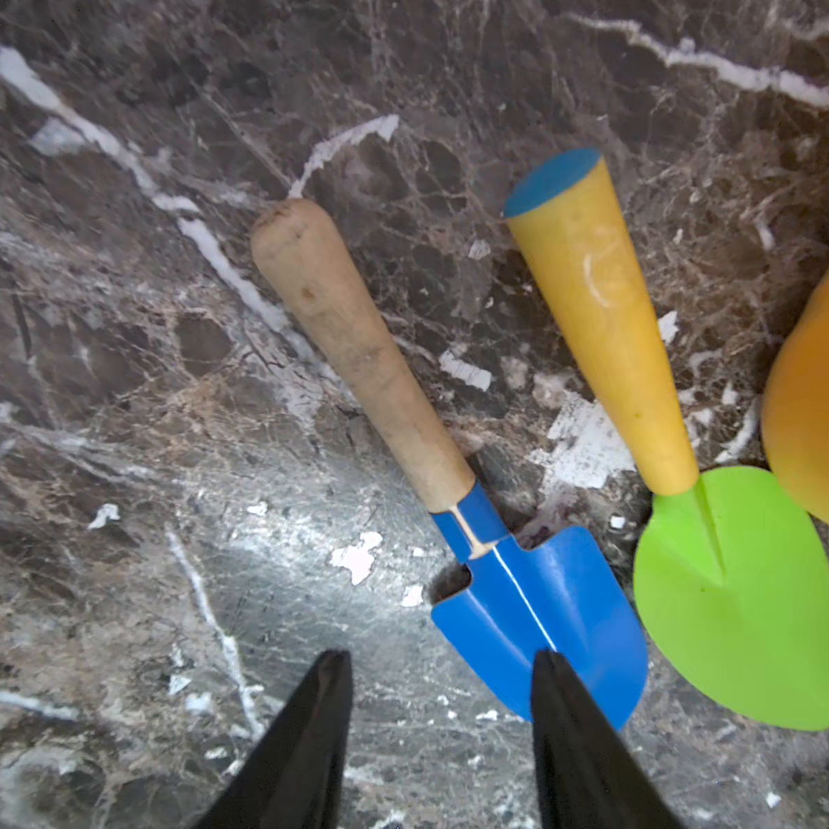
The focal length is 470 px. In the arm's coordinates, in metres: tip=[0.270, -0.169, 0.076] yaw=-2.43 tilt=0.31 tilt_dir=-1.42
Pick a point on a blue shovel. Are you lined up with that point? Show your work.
Blue shovel: pixel (541, 599)
Going straight down, the gripper lands at: (411, 530)
Offset right in the picture ~ 0.042 m
Offset up in the picture ~ -0.022 m
Picture right, in the arm's axes = (cos(yaw), sin(yaw)) = (cos(-2.43), sin(-2.43)) = (-0.757, -0.653)
Picture up, in the arm's axes = (-sin(yaw), cos(yaw)) = (0.653, -0.757)
Move = offset right * picture right + offset up * picture up = 0.042 * (-0.757, -0.653) + (-0.022) * (0.653, -0.757) = (-0.046, -0.011) m
New position = tip + move = (0.270, -0.169) + (-0.046, -0.011) = (0.224, -0.180) m
Length of the move = sqrt((-0.046)**2 + (-0.011)**2) = 0.047 m
Lined up (within 0.02 m)? 0.047 >= 0.02, so no
